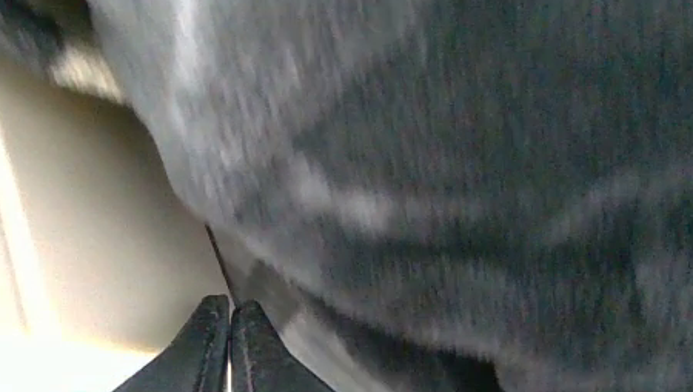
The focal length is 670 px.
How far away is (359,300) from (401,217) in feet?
0.07

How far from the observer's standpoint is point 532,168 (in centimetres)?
9.2

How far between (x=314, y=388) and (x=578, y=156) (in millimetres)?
46

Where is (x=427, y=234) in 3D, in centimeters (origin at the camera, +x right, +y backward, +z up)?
(1.1, -10.1, -0.6)

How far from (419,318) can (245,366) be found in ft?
0.10

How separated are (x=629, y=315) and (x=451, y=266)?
27 mm

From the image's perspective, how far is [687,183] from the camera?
96 mm

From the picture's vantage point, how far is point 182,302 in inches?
6.72

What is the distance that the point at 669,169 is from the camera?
0.09m

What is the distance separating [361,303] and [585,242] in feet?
0.12

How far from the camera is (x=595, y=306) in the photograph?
106 millimetres

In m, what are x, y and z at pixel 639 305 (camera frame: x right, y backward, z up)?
(0.042, -0.105, -0.016)

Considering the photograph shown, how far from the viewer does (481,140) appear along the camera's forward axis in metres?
0.09

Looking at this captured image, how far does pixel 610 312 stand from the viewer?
106mm

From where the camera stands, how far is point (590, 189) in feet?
0.31

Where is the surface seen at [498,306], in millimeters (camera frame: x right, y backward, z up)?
(23, -108, -17)

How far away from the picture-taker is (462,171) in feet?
0.30
